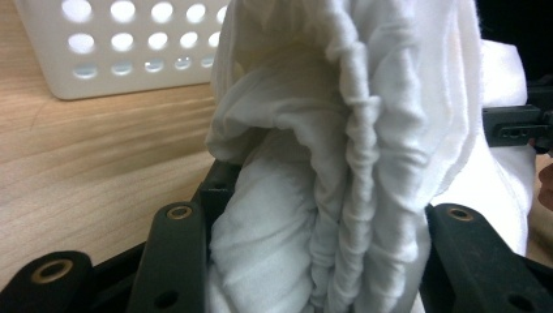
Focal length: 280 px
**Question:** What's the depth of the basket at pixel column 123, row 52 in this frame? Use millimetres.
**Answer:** 124 millimetres

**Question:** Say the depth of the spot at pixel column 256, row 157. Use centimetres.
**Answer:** 8.0 centimetres

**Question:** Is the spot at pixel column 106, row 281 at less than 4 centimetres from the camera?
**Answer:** no

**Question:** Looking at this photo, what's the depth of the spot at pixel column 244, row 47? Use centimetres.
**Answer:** 7.7 centimetres

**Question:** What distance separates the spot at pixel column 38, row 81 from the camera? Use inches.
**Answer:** 5.3 inches

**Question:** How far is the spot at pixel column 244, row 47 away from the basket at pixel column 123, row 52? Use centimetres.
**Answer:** 7.7 centimetres

